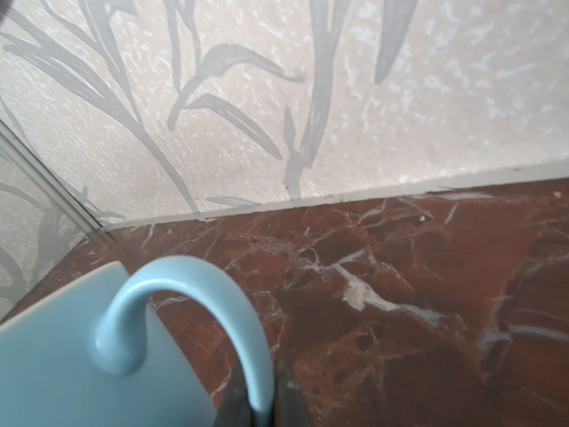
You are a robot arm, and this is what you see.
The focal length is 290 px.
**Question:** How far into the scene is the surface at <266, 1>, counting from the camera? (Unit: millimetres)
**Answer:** 251 mm

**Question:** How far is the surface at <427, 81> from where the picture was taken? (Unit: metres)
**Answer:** 0.250 m

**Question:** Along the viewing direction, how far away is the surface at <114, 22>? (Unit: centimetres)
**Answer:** 31.6 cm

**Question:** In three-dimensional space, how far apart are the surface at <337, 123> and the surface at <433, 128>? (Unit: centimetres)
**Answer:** 8.6 cm

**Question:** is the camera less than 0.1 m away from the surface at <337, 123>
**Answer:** no

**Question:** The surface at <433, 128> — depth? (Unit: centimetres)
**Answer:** 27.1 cm

